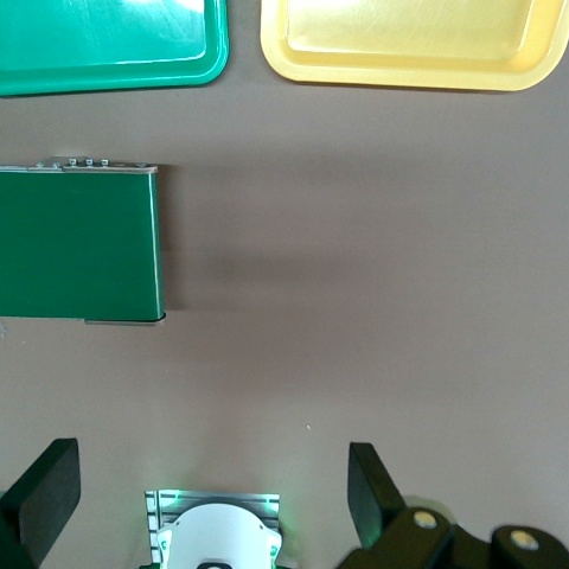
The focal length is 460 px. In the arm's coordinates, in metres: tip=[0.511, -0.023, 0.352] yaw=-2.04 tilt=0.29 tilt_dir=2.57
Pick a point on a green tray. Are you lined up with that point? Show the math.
Green tray: pixel (10, 46)
Where the gripper would land: (244, 211)
Gap right in the image ≈ -0.219 m
Gap up in the image ≈ 0.162 m
Image right, in the arm's axes = (cos(yaw), sin(yaw)) = (cos(-2.04), sin(-2.04)) = (-0.452, -0.892)
Image up, in the arm's axes = (-sin(yaw), cos(yaw)) = (0.892, -0.452)
Move = gap right × image right + gap up × image up = -0.219 × (-0.452, -0.892) + 0.162 × (0.892, -0.452) = (0.243, 0.122) m
Target = tip + move = (0.511, -0.023) + (0.243, 0.122) = (0.754, 0.099) m
Length of the move = √(0.243² + 0.122²) = 0.272 m
Lined up (within 0.02 m)? 0.272 ≥ 0.02, so no
